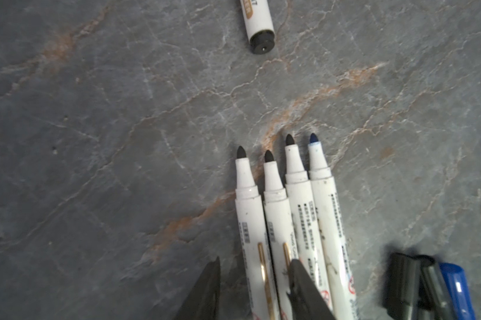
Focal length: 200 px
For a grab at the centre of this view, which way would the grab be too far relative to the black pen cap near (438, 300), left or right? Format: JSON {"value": "left"}
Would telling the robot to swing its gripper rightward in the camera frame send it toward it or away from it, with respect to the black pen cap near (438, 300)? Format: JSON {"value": "toward it"}
